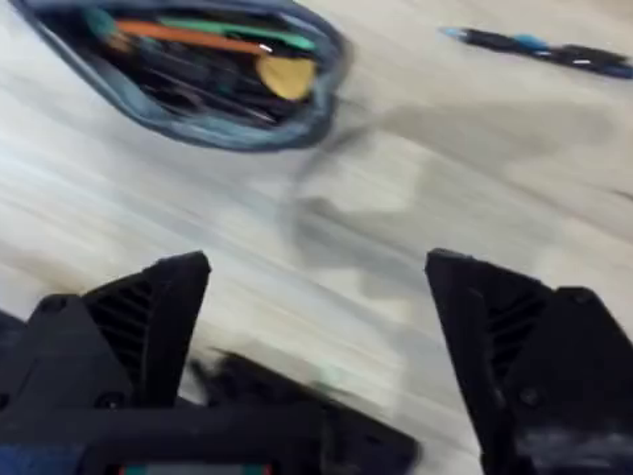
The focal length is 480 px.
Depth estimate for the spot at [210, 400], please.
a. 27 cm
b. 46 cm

b

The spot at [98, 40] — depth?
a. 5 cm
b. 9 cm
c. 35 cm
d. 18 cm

c

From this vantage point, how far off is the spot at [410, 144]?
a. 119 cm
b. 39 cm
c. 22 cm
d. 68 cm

b

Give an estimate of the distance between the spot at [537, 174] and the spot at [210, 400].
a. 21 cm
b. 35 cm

b

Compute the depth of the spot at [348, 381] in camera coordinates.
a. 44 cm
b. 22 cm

a

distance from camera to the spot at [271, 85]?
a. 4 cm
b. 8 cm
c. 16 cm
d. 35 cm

d

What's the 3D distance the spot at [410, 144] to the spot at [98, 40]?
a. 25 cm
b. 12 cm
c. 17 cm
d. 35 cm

a

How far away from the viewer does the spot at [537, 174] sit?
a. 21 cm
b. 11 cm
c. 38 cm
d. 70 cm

c

